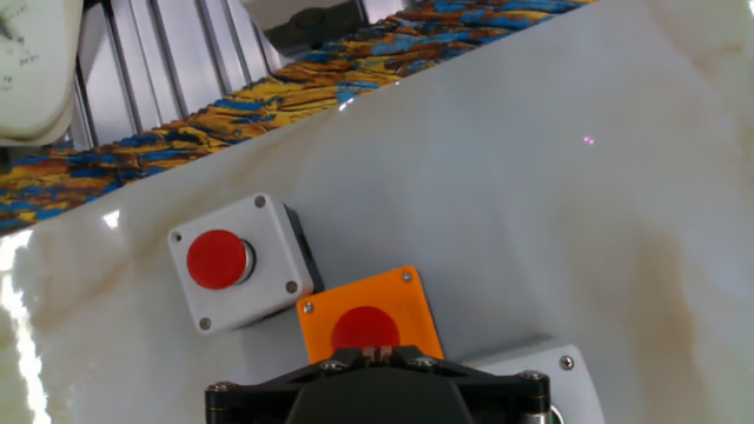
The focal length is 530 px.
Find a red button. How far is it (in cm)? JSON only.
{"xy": [218, 258], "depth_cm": 31.0}
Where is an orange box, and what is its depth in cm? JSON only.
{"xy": [370, 312], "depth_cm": 30.5}
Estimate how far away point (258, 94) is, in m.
0.426
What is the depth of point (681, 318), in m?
0.363
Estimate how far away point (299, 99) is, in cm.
42.0
